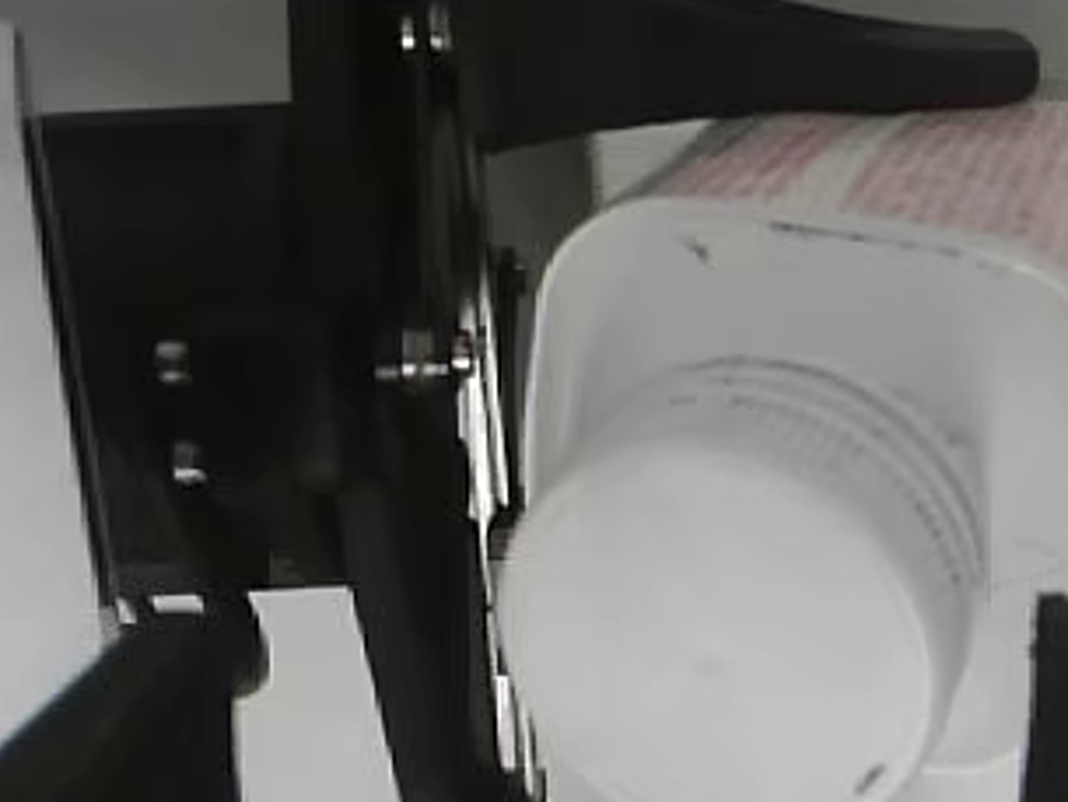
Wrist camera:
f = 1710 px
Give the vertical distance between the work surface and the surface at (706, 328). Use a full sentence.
Relative to the work surface, the height of the surface at (706, 328) is 3.7 inches.
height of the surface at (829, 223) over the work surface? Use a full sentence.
The surface at (829, 223) is 3.3 inches above the work surface.
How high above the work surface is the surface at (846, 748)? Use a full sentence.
The surface at (846, 748) is 4.7 inches above the work surface.
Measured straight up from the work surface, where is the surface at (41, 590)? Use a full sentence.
Measured up from the work surface, the surface at (41, 590) is at 5.2 inches.
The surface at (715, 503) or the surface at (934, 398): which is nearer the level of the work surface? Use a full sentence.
The one that's lower is the surface at (934, 398).
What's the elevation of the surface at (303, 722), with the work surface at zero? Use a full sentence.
Measured up from the work surface, the surface at (303, 722) is at 0.0 inches.
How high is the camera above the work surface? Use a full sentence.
The camera is 9.3 inches above the work surface.
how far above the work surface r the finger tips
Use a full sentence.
To bring its tips level with the work surface, the hand must descend 5.6 inches.
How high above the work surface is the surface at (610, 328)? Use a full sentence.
The surface at (610, 328) is 3.7 inches above the work surface.
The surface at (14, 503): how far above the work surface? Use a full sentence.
The surface at (14, 503) is 5.2 inches above the work surface.
